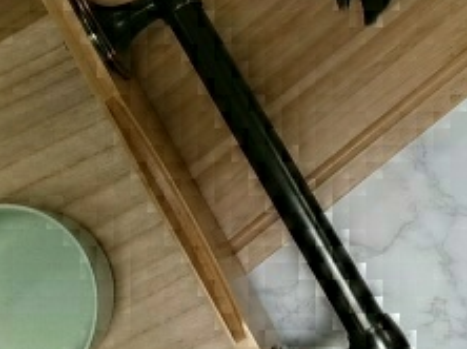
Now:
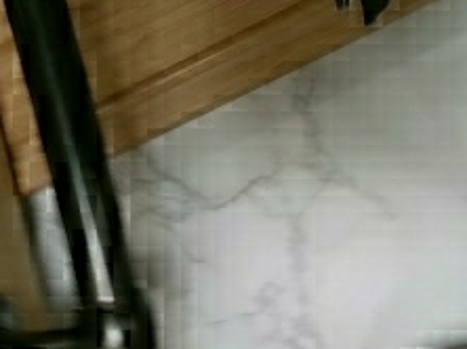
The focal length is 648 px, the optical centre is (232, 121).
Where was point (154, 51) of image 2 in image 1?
[313, 153]
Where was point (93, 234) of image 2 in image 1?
[346, 284]
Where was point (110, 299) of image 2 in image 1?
[370, 324]
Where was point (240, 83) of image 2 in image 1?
[379, 160]
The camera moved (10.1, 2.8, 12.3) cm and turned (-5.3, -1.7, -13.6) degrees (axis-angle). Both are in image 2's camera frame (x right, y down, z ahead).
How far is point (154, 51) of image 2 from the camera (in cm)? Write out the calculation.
In image 1: (313, 153)
Lens distortion: small
With the camera's turn undone = (313, 153) rotated by (5.3, 1.7, 13.6) degrees = (330, 114)
Shift in x = 330 - 154 = 176 px
Pixels from centre = 330 - 232 = 98 px
Depth = (focal length * move right - pixels from centre * move ahead) / shift = (648 * 10.1 - 98 * 12.3) / 176 = (6544.8 - 1205.4) / 176 = 5339.4 / 176 = 30.3 cm
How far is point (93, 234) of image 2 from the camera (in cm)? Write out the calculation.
In image 1: (346, 284)
Lens distortion: small
With the camera's turn undone = (346, 284) rotated by (5.3, 1.7, 13.6) degrees = (329, 247)
Shift in x = 329 - 93 = 236 px
Pixels from centre = 329 - 232 = 97 px
Depth = (focal length * move right - pixels from centre * move ahead) / shift = (648 * 10.1 - 97 * 12.3) / 236 = (6544.8 - 1193.1) / 236 = 5351.7 / 236 = 22.7 cm
